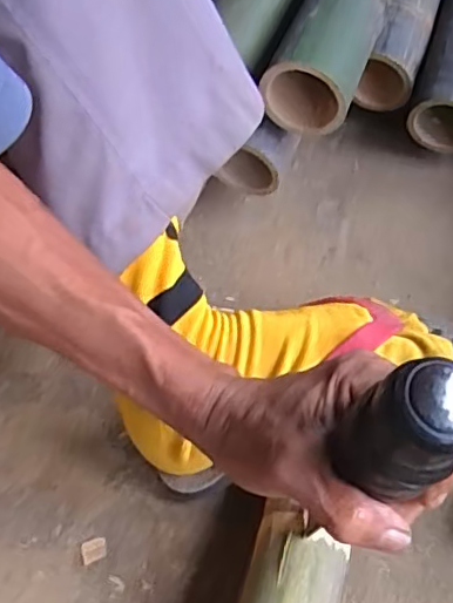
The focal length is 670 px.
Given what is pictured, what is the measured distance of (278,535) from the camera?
400 millimetres

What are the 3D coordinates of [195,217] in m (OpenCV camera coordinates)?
(-0.025, -0.075, 0.573)

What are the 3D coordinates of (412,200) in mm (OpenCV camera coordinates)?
(155, -86, 537)

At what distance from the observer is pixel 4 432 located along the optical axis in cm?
51.8

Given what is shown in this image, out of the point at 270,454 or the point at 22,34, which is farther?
the point at 22,34

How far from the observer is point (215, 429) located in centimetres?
30.6

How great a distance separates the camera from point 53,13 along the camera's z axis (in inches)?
12.70

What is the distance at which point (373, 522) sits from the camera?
0.853 ft

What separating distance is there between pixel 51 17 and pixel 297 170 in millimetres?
303

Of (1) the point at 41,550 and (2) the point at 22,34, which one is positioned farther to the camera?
(1) the point at 41,550

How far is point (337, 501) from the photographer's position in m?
0.26

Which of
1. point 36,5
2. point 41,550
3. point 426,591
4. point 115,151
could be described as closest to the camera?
point 36,5

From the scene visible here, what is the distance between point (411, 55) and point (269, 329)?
0.28m

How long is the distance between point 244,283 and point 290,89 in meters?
0.16

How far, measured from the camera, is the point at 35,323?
330mm

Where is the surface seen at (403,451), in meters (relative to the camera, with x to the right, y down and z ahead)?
(0.060, 0.048, 0.227)

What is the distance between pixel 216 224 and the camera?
1.873 feet

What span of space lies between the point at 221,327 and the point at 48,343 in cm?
12.0

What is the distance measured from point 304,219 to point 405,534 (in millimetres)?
334

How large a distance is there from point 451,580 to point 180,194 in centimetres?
28.7

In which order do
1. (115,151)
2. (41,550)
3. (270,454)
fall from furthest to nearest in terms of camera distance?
(41,550)
(115,151)
(270,454)

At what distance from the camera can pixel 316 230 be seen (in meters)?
0.55

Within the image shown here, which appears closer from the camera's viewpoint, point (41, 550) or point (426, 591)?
point (426, 591)
